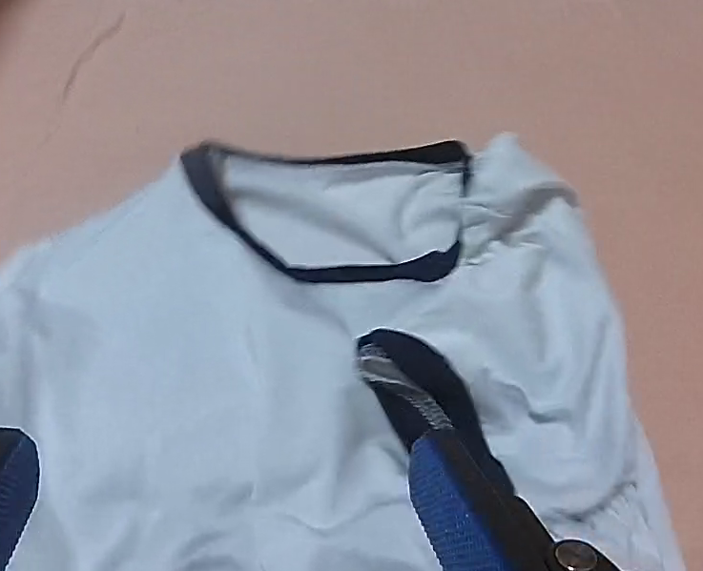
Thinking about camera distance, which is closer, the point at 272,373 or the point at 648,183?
the point at 272,373

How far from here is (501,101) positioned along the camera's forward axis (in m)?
0.358

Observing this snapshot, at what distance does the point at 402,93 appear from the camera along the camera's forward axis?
14.56 inches

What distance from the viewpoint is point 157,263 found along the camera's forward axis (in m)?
0.259

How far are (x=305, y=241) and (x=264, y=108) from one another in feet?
0.452

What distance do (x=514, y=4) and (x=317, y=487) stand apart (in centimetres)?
41.1

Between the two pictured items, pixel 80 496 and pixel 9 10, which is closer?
pixel 80 496

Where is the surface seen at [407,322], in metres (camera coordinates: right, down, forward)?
(0.023, 0.015, 0.240)

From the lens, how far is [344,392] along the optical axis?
223 millimetres

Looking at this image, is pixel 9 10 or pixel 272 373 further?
pixel 9 10

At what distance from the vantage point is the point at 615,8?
43.3cm

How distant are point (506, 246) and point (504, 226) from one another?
1.2 centimetres

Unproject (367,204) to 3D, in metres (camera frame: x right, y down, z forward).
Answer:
(0.008, -0.040, 0.291)

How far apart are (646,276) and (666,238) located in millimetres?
31

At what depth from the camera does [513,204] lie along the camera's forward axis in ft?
0.864

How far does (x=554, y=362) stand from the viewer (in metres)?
0.224

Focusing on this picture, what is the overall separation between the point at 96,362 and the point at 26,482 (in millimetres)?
150

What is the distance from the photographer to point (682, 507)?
20.3cm

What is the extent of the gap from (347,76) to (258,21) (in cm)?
12.1

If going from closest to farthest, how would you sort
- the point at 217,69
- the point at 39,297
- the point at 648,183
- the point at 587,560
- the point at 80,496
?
the point at 587,560
the point at 80,496
the point at 39,297
the point at 648,183
the point at 217,69

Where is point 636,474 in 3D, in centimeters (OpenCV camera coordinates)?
(11.7, 7.3, 20.8)

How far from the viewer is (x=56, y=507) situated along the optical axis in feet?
0.672

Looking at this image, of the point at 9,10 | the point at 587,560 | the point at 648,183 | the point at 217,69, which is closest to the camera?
the point at 587,560
